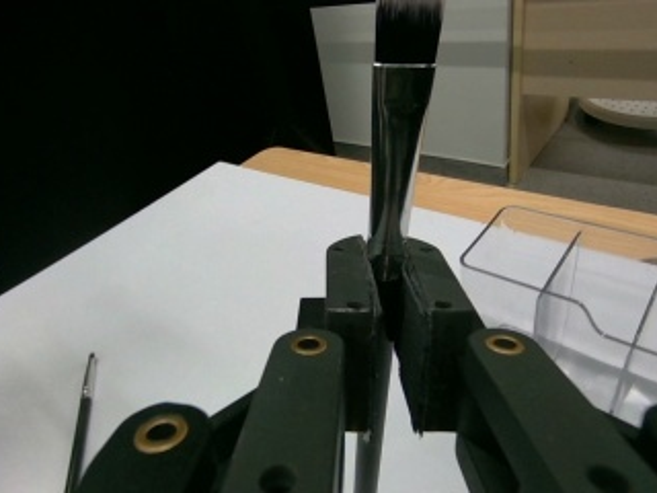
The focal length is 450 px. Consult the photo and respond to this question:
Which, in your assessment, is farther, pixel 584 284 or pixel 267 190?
pixel 267 190

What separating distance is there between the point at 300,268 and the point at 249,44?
4.181 feet

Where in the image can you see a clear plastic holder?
(625, 307)

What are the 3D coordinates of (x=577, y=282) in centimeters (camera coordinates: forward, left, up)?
(25.1, -14.3, -2.1)

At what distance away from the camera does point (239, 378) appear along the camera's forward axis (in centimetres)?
33.1

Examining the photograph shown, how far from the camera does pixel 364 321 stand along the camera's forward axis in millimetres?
78

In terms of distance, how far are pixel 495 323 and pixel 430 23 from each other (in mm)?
203

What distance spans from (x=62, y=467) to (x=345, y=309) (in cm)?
31.9

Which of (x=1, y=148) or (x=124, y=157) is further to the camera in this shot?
(x=124, y=157)

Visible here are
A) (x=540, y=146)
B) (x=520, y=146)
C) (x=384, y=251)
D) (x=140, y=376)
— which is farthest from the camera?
(x=540, y=146)

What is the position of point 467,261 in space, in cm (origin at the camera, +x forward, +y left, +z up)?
(23.5, -7.4, -0.8)

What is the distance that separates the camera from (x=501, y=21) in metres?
1.256

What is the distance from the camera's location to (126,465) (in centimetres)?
5.0

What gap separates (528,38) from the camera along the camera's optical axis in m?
1.260

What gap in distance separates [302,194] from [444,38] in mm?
1103

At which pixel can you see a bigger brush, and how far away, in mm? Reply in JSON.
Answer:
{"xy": [397, 163], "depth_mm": 82}

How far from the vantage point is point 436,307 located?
0.251ft

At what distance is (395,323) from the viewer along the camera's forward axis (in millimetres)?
97

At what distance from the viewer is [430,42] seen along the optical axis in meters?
0.071
